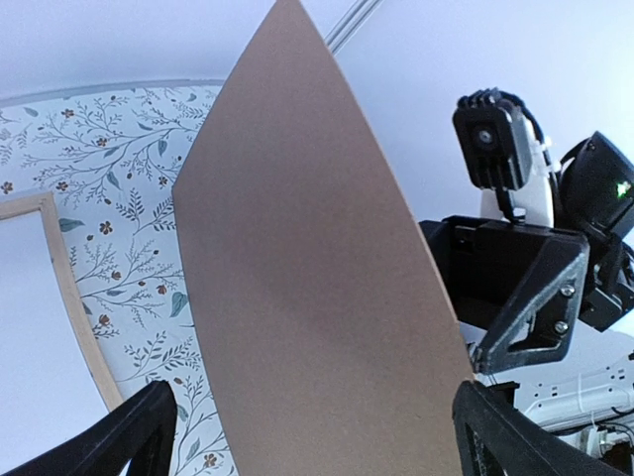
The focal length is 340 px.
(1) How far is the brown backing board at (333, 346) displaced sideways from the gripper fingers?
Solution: I'd say 10 mm right.
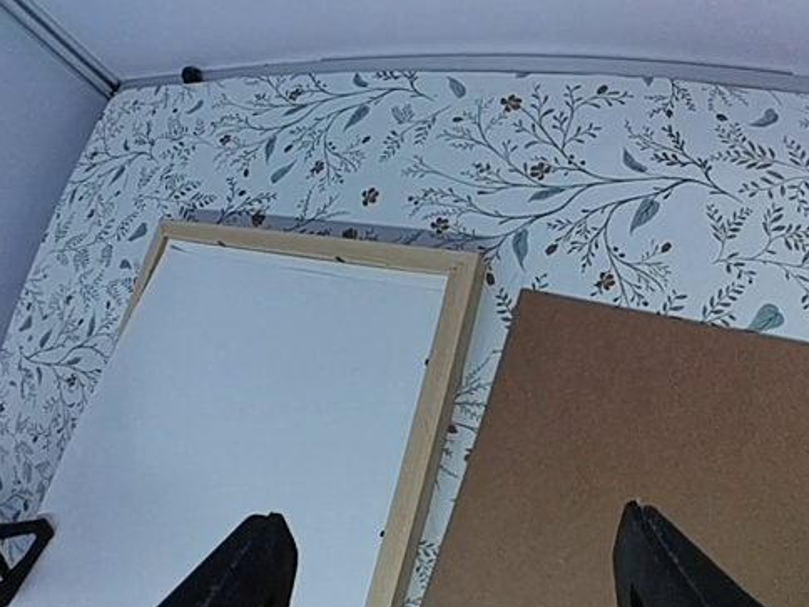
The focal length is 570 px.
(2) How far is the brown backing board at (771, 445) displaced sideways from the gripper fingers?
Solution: I'd say 210 mm right.
